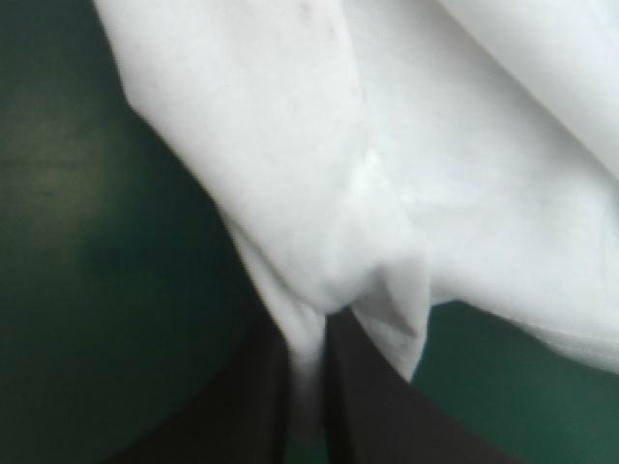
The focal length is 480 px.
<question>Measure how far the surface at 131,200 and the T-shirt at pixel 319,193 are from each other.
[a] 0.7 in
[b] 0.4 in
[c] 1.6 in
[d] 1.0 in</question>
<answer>[c] 1.6 in</answer>
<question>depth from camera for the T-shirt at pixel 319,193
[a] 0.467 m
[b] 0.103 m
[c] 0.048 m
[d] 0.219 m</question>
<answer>[b] 0.103 m</answer>
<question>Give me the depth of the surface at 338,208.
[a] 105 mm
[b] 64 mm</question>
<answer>[a] 105 mm</answer>
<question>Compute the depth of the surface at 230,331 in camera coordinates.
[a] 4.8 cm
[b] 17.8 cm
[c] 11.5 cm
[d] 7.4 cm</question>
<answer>[c] 11.5 cm</answer>
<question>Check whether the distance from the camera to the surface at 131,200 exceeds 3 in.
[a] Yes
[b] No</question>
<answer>[a] Yes</answer>
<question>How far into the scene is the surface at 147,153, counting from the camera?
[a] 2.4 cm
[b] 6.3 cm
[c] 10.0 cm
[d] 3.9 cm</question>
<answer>[c] 10.0 cm</answer>
